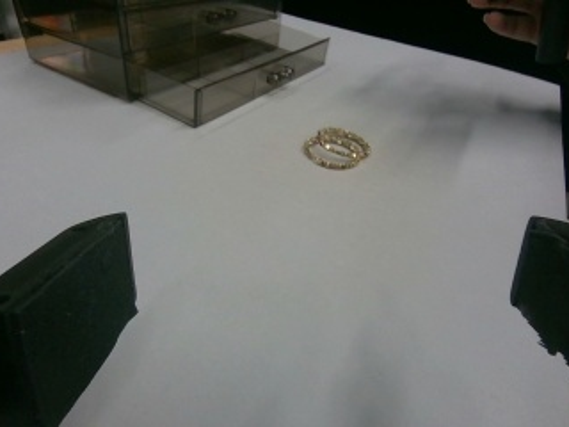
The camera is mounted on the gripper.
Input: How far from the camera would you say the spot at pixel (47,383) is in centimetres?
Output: 6.1 centimetres.
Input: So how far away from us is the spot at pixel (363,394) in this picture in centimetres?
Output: 15.0 centimetres.
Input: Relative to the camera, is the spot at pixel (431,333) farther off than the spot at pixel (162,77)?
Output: No.
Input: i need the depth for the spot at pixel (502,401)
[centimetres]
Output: 15.3 centimetres.
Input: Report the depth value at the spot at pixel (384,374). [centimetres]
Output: 15.7 centimetres.
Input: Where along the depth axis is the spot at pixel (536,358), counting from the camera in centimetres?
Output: 17.1 centimetres.
